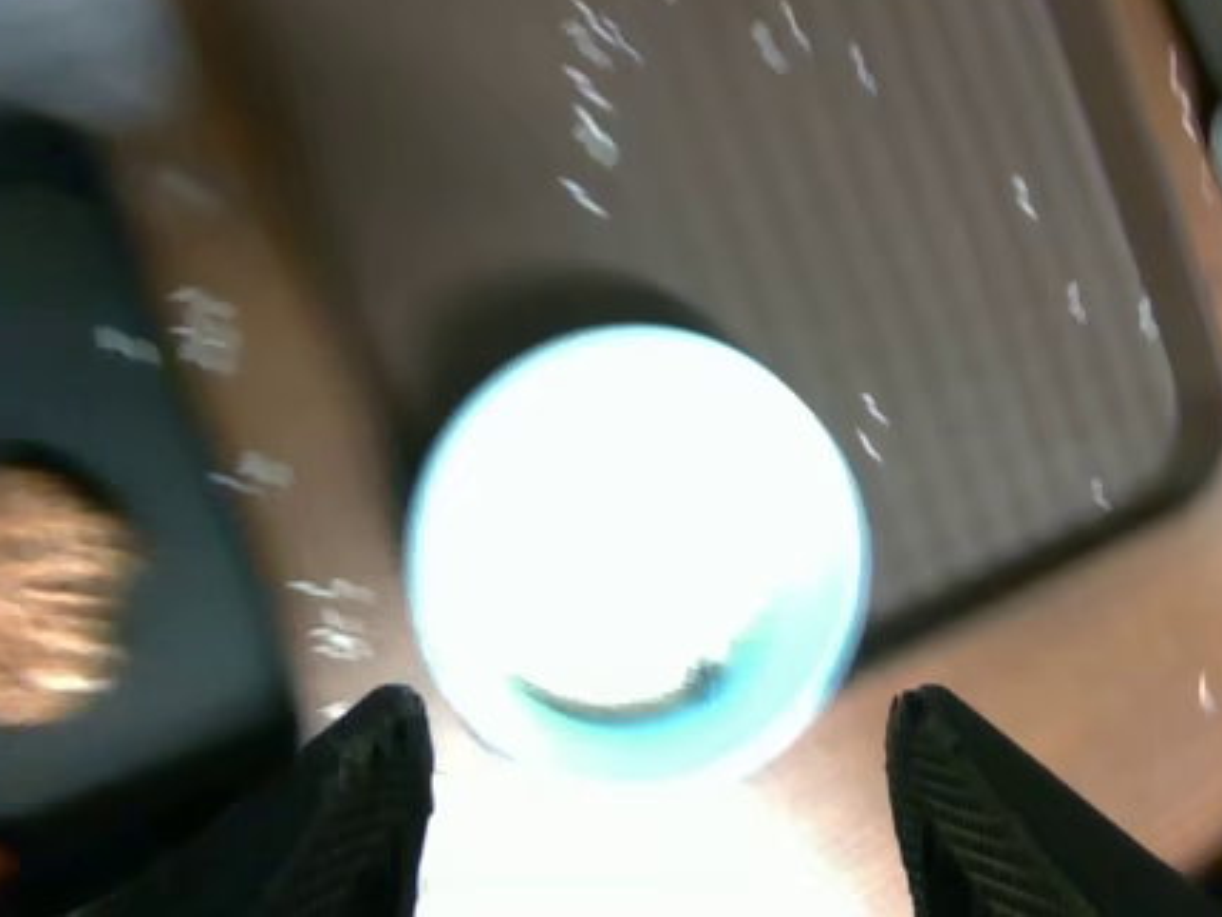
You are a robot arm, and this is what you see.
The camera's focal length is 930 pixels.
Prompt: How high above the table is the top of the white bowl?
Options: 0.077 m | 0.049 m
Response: 0.049 m

